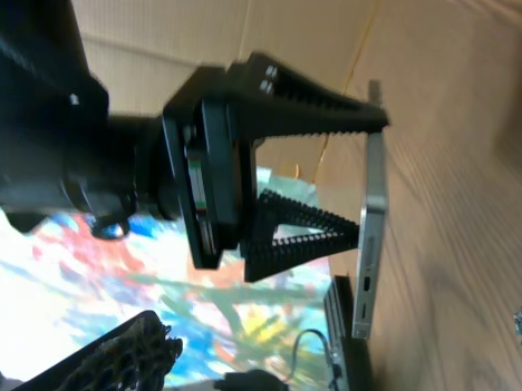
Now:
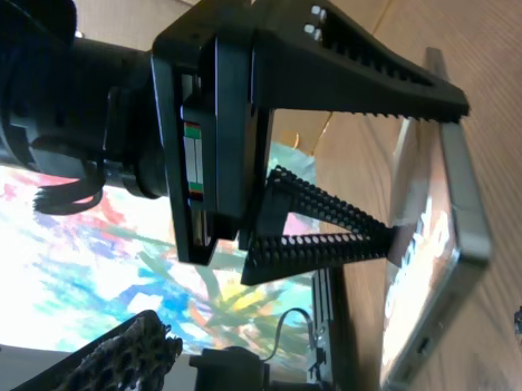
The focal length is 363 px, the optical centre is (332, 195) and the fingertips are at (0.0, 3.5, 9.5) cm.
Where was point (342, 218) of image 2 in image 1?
[320, 222]
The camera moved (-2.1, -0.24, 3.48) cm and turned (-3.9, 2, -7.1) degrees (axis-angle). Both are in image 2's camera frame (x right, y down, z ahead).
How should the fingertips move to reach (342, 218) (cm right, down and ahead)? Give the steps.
In image 1: (320, 222)
Lens distortion: small
Corrected for the turn = (320, 222) rotated by (3.9, -2, 7.1) degrees = (306, 195)
Disparity in x = 306 − 342 = -36 px
Pixels from centre = 306 − 332 = -26 px
Depth = (focal length × move right − pixels from centre × move ahead) / disparity = (363 × (-2.1) − (-26) × 3.48) / (-36) = (-762.3 − (-90.48)) / (-36) = -671.82 / (-36) = 18.7 cm
Right of the camera = (x − centre x) × depth / focal length = (342 − 332) × 18.7 / 363 = 0.5 cm
Down from the camera = (y − centre y) × depth / focal length = (218 − 195) × 18.7 / 363 = 1.2 cm
From the fingertips = (right, down, depth) − fingertips = (0.5, 1.2, 18.7) − (0.0, 3.5, 9.5) = (0.5, -2.3, 9.2) cm
Would closing now pinch that exact spot? no
